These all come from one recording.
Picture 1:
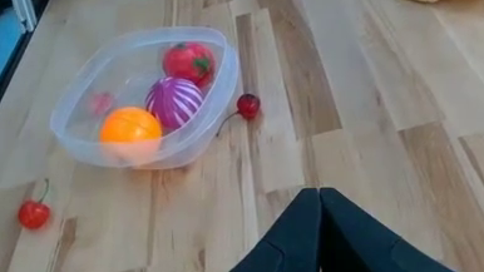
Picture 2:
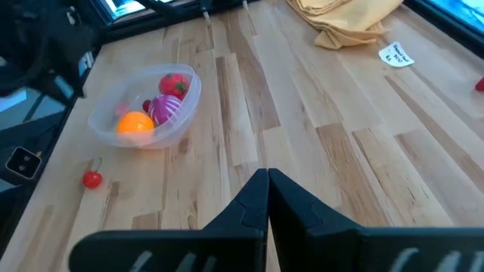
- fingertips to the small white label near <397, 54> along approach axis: 34.5 cm
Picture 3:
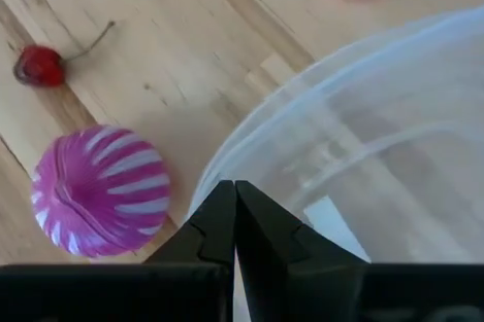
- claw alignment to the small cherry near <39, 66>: left: 9.1 cm / up: 3.4 cm
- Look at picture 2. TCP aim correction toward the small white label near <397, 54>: right: 24.6 cm / up: 4.0 cm
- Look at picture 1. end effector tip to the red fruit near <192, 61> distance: 33.8 cm
